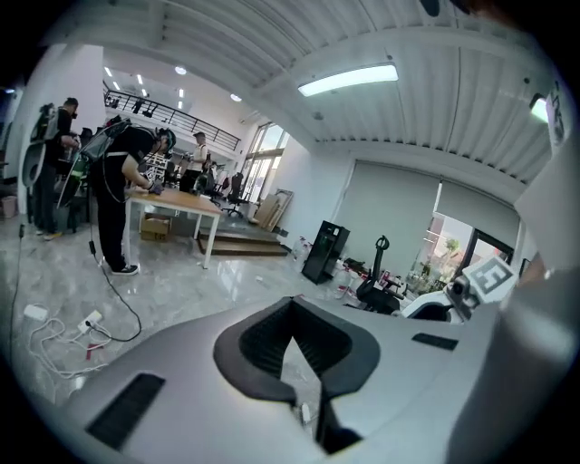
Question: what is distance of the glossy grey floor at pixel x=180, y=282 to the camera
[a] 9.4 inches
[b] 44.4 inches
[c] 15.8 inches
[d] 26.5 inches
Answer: b

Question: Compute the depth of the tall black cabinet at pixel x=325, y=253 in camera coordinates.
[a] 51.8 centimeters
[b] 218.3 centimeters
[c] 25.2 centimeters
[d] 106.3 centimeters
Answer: b

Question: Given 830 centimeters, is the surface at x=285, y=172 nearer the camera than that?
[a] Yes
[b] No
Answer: a

